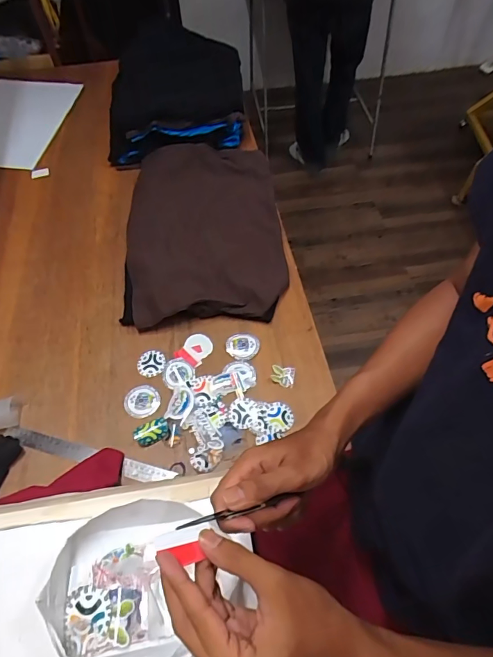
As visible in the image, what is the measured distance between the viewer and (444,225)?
6.809 ft

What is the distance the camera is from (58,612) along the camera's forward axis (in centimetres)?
44.0

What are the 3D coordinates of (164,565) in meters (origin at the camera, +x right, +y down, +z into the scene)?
(-0.059, 0.170, 0.299)

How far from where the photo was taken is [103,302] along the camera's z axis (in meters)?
0.874

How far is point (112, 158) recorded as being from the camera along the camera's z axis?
1.140 metres

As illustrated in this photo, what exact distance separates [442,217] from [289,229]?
798 mm

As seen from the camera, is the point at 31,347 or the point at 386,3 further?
the point at 386,3

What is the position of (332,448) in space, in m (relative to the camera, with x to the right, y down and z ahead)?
(0.078, 0.110, 0.380)

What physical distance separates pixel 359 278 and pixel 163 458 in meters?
1.445

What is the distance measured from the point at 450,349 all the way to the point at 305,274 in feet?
4.998

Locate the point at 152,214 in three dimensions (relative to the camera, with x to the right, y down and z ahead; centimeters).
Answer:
(-22.9, -27.6, 101.2)

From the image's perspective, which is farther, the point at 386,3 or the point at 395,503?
the point at 386,3

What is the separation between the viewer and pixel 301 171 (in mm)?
2253

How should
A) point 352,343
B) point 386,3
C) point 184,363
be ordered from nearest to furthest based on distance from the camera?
point 184,363 → point 352,343 → point 386,3

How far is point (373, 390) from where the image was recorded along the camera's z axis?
42.9 centimetres

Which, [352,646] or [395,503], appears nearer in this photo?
[352,646]

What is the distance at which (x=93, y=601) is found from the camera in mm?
447

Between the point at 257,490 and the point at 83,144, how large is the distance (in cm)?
110.0

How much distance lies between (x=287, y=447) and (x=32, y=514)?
35.1 centimetres

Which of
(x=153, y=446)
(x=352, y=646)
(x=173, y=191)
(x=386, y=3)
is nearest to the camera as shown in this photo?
(x=352, y=646)

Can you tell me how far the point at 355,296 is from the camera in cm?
184.5

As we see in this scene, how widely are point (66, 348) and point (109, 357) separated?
85mm

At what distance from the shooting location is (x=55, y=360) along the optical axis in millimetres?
794
